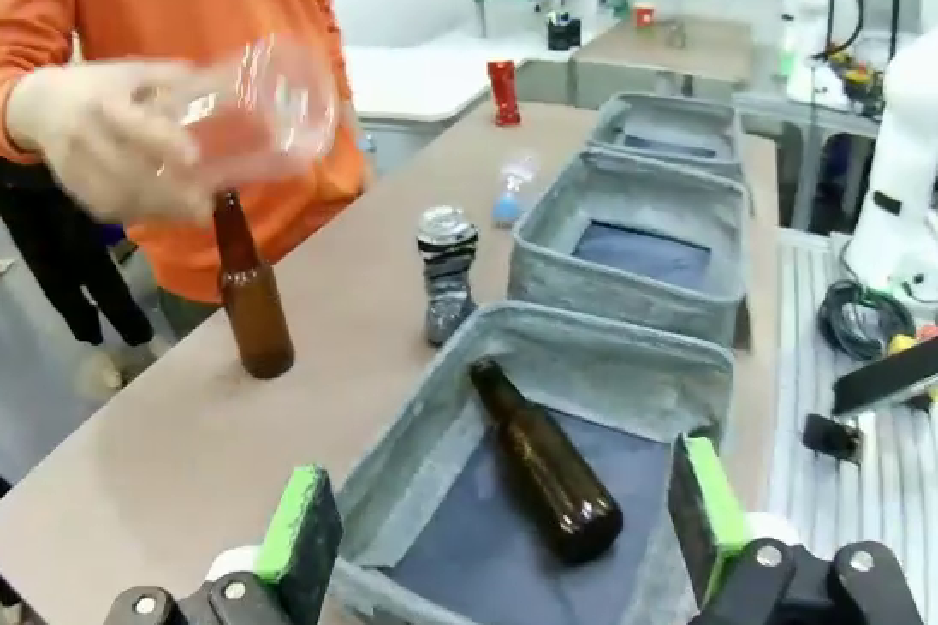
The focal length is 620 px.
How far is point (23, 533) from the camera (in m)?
0.457
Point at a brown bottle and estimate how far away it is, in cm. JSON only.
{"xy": [574, 511], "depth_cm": 38.0}
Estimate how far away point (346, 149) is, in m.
0.924
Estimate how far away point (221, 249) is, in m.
0.537
